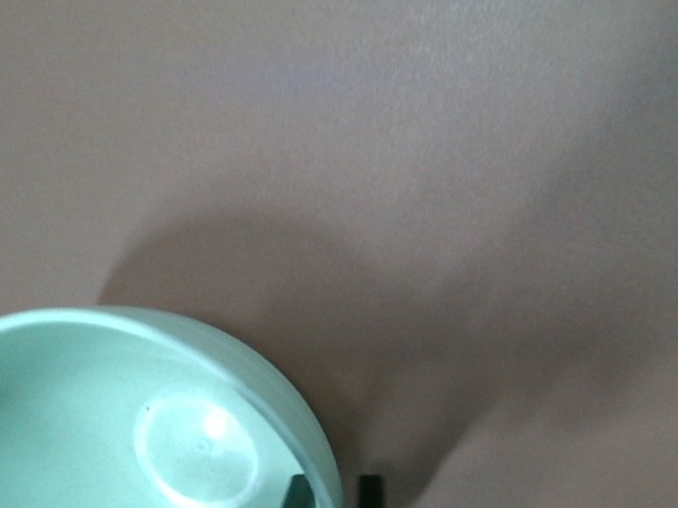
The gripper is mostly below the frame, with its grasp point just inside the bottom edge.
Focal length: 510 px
Measured from the fingertips, the green bowl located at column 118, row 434 is 3.2in away.
